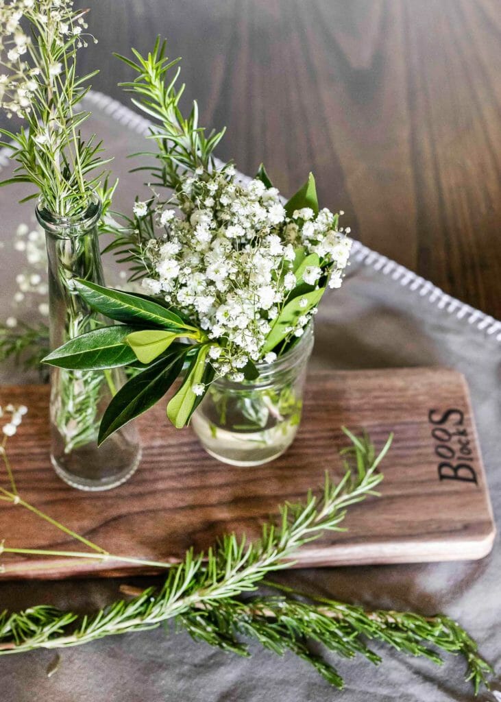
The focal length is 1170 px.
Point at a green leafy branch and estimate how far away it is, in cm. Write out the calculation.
Pixel: (142, 349)
Opposite edges: (72, 284), (201, 400)
Apparent size = sqrt((201 - 72)**2 + (400 - 284)**2) = 173 px
Actual size ~ 9.3 cm
Depth = focal length * actual size / apparent size = 1170 * 9.3 / 173 = 62.9 cm
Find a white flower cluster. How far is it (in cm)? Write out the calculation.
Pixel: (238, 262)
Opposite edges: (145, 251), (341, 274)
Apparent size = sqrt((341 - 145)**2 + (274 - 251)**2) = 197 px
Actual size ~ 10.7 cm
Depth = focal length * actual size / apparent size = 1170 * 10.7 / 197 = 63.5 cm
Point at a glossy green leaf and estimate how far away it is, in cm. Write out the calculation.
Pixel: (127, 306)
Opposite edges: (75, 286), (184, 325)
Apparent size = sqrt((184 - 75)**2 + (325 - 286)**2) = 116 px
Actual size ~ 6.2 cm
Depth = focal length * actual size / apparent size = 1170 * 6.2 / 116 = 62.5 cm
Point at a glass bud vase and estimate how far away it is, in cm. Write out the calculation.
Pixel: (81, 384)
Opposite edges: (66, 218), (95, 488)
Apparent size = sqrt((95 - 66)**2 + (488 - 218)**2) = 272 px
Actual size ~ 16.9 cm
Depth = focal length * actual size / apparent size = 1170 * 16.9 / 272 = 72.7 cm
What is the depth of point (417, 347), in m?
0.902
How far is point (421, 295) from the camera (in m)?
0.930
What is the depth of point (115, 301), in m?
0.618
